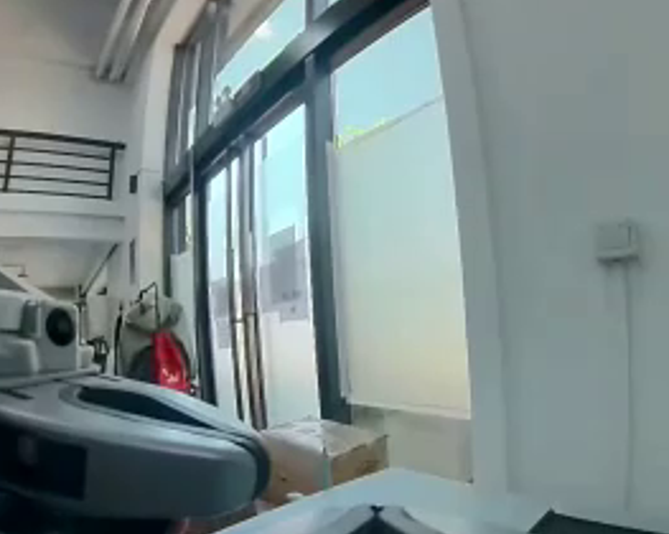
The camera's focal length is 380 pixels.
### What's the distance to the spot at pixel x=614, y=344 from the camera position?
The spot at pixel x=614, y=344 sits about 0.65 metres away.

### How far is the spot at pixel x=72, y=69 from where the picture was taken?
It's 4.39 metres away.

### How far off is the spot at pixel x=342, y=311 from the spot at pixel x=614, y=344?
1.28 metres or so.

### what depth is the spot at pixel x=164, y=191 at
The depth is 3.93 metres.

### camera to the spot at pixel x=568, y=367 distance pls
Its depth is about 0.72 metres.

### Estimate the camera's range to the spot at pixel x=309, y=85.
About 2.01 metres.

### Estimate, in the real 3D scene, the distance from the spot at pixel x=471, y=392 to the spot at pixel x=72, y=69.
5.90 metres or so.

